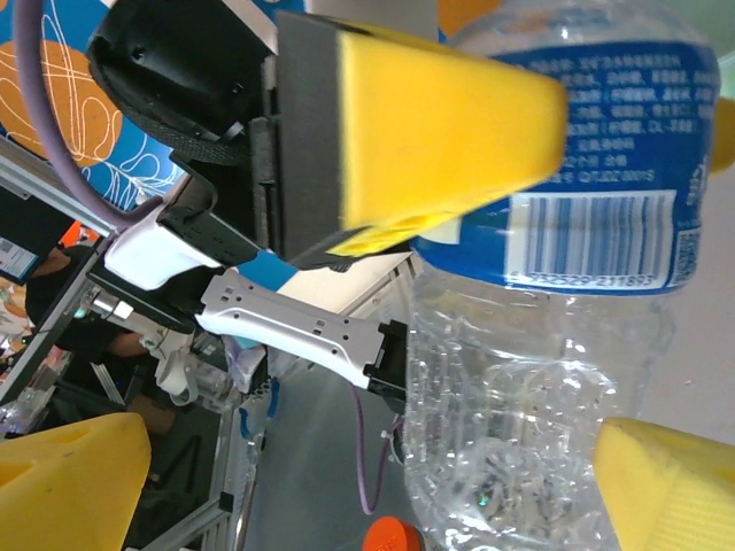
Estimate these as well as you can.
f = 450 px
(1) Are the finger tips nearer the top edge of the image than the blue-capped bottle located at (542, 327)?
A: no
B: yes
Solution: A
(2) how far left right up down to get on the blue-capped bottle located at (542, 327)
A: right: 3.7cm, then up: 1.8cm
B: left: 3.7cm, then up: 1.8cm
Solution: A
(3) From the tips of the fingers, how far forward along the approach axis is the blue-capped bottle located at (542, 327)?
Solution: 1.5cm.
